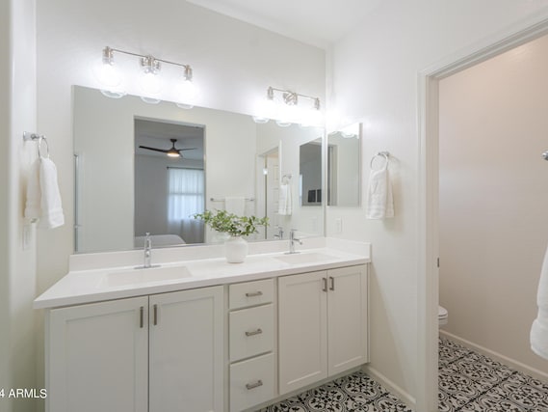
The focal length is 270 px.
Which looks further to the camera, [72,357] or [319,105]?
[319,105]

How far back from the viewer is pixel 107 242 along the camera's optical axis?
1715 mm

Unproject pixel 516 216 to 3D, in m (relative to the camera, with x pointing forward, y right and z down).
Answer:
(1.94, 1.83, 0.08)

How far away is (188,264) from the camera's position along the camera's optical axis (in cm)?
183

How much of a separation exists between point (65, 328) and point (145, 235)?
2.31 feet

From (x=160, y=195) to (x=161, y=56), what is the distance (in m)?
0.95

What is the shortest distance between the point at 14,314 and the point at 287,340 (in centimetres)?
136

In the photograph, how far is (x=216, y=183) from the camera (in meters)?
2.03

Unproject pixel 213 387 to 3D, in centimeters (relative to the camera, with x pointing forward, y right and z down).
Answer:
(145, -32, 96)

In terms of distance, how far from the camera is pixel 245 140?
7.04 ft

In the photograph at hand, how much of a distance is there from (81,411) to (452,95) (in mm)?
3361

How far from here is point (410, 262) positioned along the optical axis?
1671 millimetres

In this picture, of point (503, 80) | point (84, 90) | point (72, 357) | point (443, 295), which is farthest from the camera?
point (443, 295)

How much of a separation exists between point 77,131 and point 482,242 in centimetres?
306

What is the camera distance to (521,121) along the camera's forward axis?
1.91 metres

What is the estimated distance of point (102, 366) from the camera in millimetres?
1246

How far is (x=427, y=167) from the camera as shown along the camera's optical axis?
5.12 feet

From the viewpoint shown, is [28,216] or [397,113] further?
[397,113]

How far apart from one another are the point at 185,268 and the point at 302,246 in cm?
103

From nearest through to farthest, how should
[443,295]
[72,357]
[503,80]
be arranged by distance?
[72,357]
[503,80]
[443,295]

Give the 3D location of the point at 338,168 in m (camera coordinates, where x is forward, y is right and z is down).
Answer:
(2.37, 0.58, -0.33)

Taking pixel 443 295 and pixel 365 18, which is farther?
pixel 443 295

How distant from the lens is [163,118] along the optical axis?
1.88 meters
